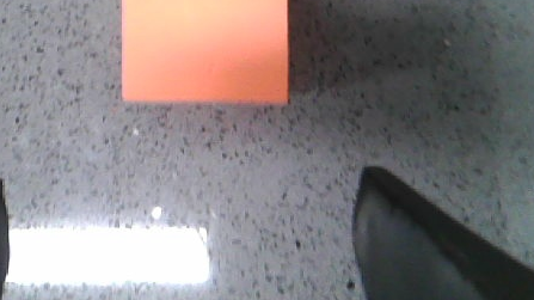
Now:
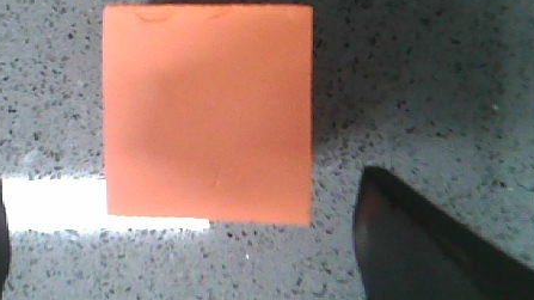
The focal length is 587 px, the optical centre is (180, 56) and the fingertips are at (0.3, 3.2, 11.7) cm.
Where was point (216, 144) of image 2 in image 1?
[212, 38]
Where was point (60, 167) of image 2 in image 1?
[80, 99]
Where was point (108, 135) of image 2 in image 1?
[125, 34]
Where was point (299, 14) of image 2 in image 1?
out of view
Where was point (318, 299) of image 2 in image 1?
[301, 211]
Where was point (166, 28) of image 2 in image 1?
out of view
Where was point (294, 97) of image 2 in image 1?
out of view
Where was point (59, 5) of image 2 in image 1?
out of view
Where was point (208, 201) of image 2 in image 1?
[205, 84]
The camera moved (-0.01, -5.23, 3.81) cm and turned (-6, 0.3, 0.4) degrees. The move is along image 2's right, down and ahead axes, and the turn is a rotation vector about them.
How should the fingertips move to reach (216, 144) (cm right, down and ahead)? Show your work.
In image 1: (212, 38)
Lens distortion: small
Without the rotation = (212, 38) rotated by (6, -0.3, -0.4) degrees = (209, -24)
Disparity in y = -24 - 144 = -168 px
Pixels from centre = -24 - 56 = -80 px
Depth = (focal length * move down - pixels from centre * move ahead) / disparity = (587 * (-5.23) - (-80) * 3.81) / (-168) = (-3070.01 - (-304.8)) / (-168) = -2765.21 / (-168) = 16.5 cm
Right of the camera = (x - centre x) * depth / focal length = (216 - 180) * 16.5 / 587 = 1.0 cm
Down from the camera = (y - centre y) * depth / focal length = (144 - 56) * 16.5 / 587 = 2.5 cm
Offset = (right, down, depth) - fingertips = (1.0, 2.5, 16.5) - (0.3, 3.2, 11.7) = (0.7, -0.7, 4.8) cm
Is that point where the fingertips would close? no
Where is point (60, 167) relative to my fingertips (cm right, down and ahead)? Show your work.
In image 1: (80, 99)
Lens distortion: small
Without the rotation = (80, 99) rotated by (6, -0.3, -0.4) degrees = (77, 38)
Disparity in y = 38 - 167 = -129 px
Pixels from centre = 38 - 56 = -18 px
Depth = (focal length * move down - pixels from centre * move ahead) / disparity = (587 * (-5.23) - (-18) * 3.81) / (-129) = (-3070.01 - (-68.58)) / (-129) = -3001.43 / (-129) = 23.3 cm
Right of the camera = (x - centre x) * depth / focal length = (60 - 180) * 23.3 / 587 = -4.8 cm
Down from the camera = (y - centre y) * depth / focal length = (167 - 56) * 23.3 / 587 = 4.4 cm
Offset = (right, down, depth) - fingertips = (-4.8, 4.4, 23.3) - (0.3, 3.2, 11.7) = (-5.1, 1.2, 11.6) cm
Is that point where the fingertips would close? no
